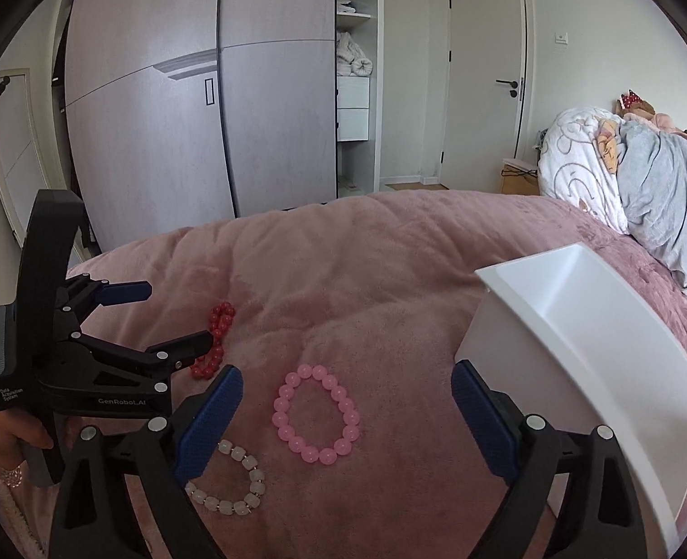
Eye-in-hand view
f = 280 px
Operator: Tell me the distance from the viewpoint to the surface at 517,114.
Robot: Around 127.1 centimetres.
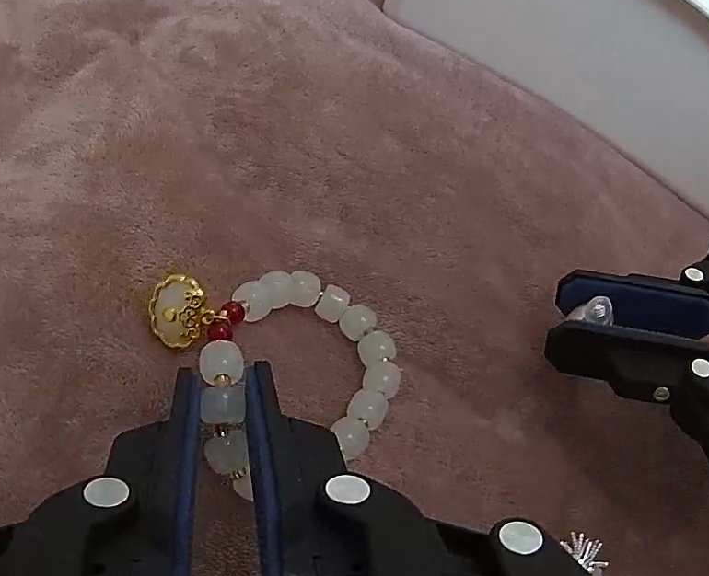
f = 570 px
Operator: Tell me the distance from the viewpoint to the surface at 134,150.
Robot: Around 16.4 centimetres.
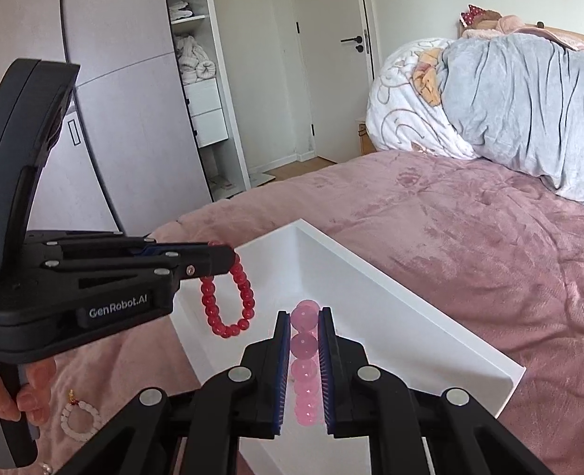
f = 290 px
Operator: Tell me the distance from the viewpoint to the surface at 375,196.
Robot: Around 55.5 centimetres.
